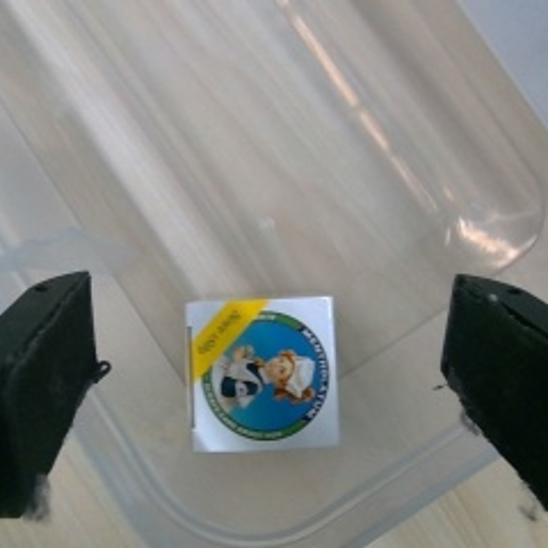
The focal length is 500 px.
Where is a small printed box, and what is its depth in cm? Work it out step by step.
Pixel: (261, 341)
Endpoints: (258, 299), (265, 447)
Size in pixels = √((265 − 258)² + (447 − 299)²) = 148 px
Real size ≈ 4.4 cm
Depth = focal length × real size ÷ size in pixels = 500 × 4.4 ÷ 148 = 14.9 cm
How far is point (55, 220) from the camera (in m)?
0.220
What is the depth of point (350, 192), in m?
0.216
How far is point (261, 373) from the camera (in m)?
0.148
